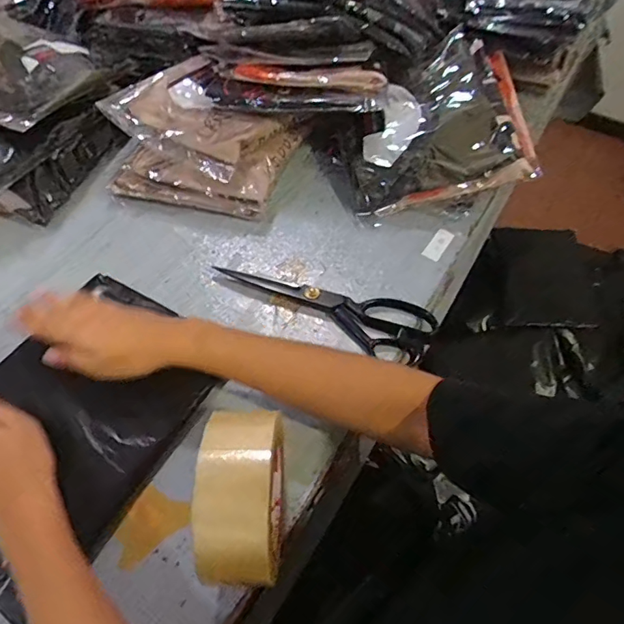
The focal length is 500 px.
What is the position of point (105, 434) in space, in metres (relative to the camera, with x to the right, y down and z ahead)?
(-0.181, 0.108, 0.436)

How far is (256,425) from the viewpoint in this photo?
0.347 m

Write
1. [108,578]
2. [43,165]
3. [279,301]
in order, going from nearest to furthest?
[108,578] < [279,301] < [43,165]

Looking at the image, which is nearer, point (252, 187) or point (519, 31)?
point (252, 187)

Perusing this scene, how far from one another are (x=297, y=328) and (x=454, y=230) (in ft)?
0.785

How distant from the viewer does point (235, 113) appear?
0.607 m

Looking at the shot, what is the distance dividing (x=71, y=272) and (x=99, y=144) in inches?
7.89

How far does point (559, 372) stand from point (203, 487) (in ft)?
3.052

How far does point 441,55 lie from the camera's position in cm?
69.1

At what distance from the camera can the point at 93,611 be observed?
12.23 inches

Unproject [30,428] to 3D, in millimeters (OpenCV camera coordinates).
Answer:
(-225, 93, 397)

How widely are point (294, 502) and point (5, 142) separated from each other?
50.8 cm

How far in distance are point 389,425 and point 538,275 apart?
92.0cm

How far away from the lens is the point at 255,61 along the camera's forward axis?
1.965ft

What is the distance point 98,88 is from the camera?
639 mm

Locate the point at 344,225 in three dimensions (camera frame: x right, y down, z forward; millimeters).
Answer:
(40, -107, 613)

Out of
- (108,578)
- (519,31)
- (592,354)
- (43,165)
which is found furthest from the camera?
(592,354)

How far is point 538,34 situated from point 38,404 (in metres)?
0.743

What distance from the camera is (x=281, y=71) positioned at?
612 mm

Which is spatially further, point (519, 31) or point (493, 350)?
point (493, 350)

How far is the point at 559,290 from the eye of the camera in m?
1.161

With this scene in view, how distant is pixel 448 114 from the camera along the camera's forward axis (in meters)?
0.602

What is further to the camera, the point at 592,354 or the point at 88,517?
the point at 592,354
